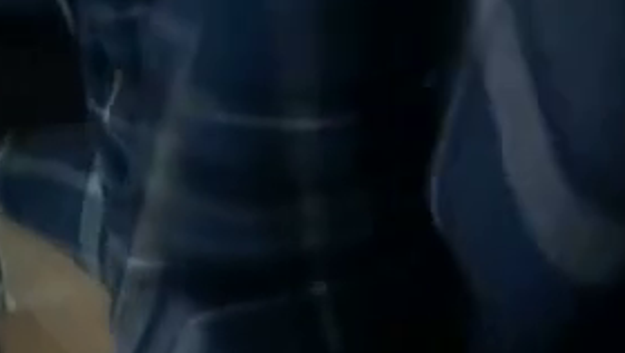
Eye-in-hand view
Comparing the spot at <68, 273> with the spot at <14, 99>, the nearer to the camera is the spot at <14, 99>.
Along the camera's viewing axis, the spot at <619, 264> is 0.087 m out.
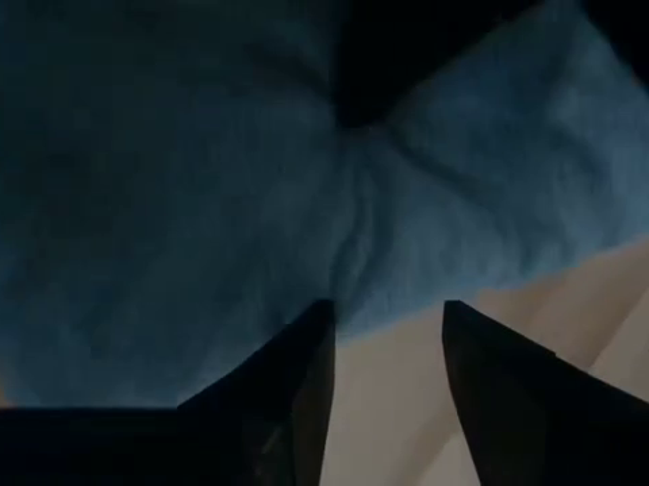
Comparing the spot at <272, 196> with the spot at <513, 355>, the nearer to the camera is the spot at <513, 355>.
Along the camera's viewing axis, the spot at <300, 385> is 0.068 m out.
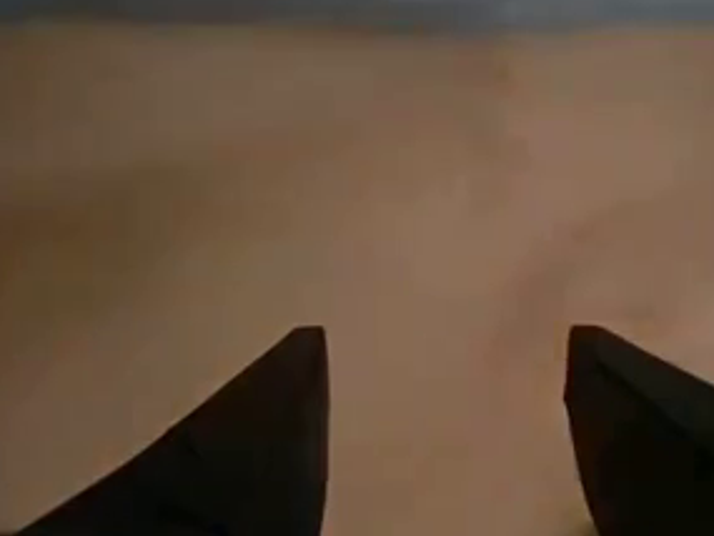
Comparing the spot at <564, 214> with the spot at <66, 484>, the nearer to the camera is the spot at <66, 484>.
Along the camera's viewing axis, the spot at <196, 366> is 0.127 m out.
